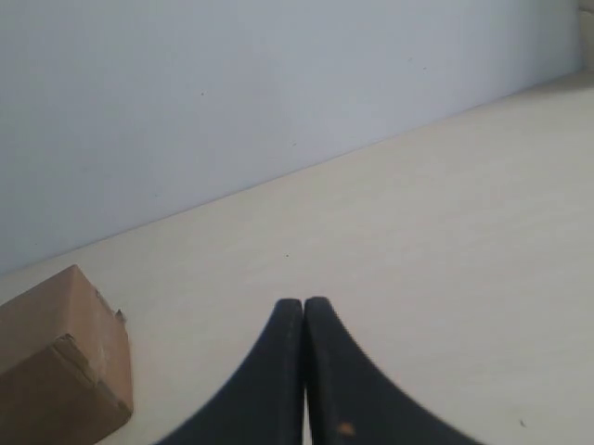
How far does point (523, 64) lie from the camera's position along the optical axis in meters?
0.613

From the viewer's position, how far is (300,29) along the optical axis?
0.596 m

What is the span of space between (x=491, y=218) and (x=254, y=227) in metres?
0.292

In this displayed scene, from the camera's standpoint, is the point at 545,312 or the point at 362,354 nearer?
the point at 362,354

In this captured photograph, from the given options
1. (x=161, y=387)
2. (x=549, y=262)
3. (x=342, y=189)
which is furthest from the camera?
(x=342, y=189)

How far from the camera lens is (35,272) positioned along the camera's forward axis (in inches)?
30.44

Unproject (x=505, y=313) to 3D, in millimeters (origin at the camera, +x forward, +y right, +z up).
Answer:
(343, 156, -81)

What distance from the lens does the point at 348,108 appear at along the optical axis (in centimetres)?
65.0

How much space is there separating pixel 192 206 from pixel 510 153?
0.474 m

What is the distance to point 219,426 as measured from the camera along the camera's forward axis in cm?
6.5

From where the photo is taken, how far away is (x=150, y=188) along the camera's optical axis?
2.419ft

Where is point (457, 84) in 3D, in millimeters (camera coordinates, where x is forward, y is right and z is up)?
(629, 221, 164)

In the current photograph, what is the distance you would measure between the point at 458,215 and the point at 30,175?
2.125 ft

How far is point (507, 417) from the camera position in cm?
27.9

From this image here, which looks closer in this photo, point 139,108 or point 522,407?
point 522,407

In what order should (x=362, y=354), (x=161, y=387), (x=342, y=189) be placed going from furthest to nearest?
(x=342, y=189), (x=161, y=387), (x=362, y=354)

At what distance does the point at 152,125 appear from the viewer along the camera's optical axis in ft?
2.230

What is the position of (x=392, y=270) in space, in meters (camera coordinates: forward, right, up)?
(0.429, 0.090, -0.062)

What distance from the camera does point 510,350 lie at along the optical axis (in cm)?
31.6

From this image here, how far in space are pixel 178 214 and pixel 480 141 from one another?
0.457 metres

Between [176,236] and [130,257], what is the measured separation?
74mm

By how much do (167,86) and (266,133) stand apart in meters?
0.154
